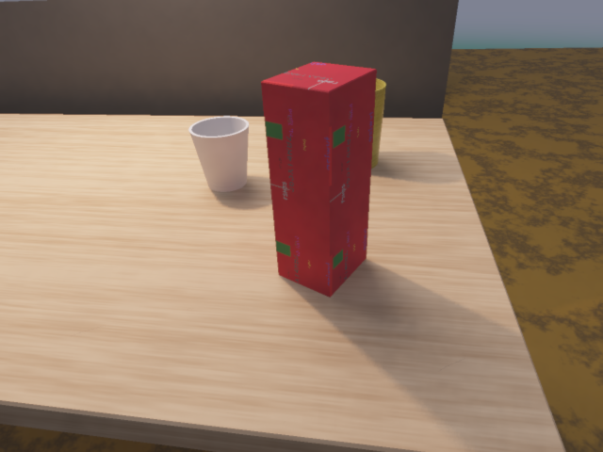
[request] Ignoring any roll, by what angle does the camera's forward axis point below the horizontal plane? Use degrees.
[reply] 33°
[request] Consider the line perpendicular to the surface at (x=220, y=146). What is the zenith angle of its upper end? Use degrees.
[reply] 82°
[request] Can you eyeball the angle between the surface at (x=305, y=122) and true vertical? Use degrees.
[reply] 0°
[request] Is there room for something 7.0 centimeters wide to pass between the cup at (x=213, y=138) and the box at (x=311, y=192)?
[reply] Yes
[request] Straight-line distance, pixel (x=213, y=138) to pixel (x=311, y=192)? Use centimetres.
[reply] 21.9 centimeters
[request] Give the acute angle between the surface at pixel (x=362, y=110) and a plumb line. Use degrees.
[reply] 0°
